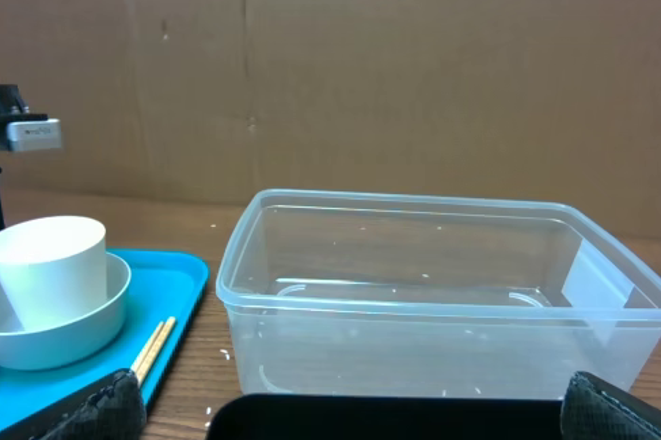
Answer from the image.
Where's the bowl at 21,349 relative to the claw, left or right?
[A] left [B] right
=> [A] left
Before grasping the teal tray at 6,395, what lateral and vertical alignment move is needed?
[A] 24.3 cm to the right and 16.0 cm up [B] 24.3 cm to the left and 16.0 cm up [C] 24.3 cm to the left and 16.0 cm down [D] 24.3 cm to the right and 16.0 cm down
=> [C] 24.3 cm to the left and 16.0 cm down
Measure the gap from the fingertips to the white cup at 45,253.
[A] 56.6 cm [B] 34.5 cm
=> [B] 34.5 cm
What's the along-axis gap between the gripper tips and the teal tray at 6,395?
[A] 15.8 cm [B] 9.3 cm
=> [A] 15.8 cm
How deep is the bowl at 21,349 relative to the fingertips, in the gripper's pointing direction?
[A] 17.3 cm [B] 25.4 cm [C] 37.3 cm
=> [A] 17.3 cm
